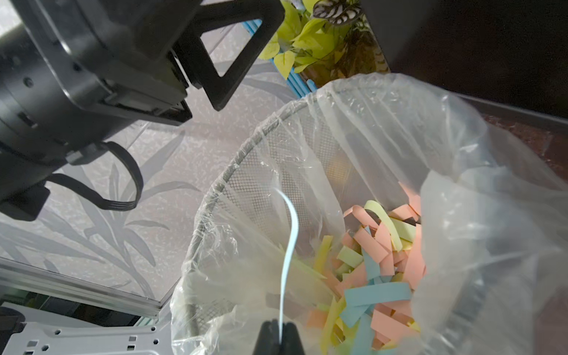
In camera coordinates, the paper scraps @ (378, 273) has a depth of 30.3 centimetres.
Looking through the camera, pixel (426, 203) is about 13.5 centimetres away.
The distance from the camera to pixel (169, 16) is 7.7 centimetres.
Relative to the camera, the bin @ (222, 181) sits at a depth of 27.0 centimetres.
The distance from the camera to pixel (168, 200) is 58.4 centimetres.
